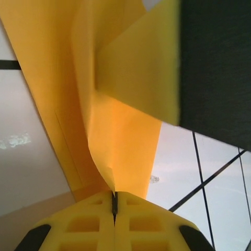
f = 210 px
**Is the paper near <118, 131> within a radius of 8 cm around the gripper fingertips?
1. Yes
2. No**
1.

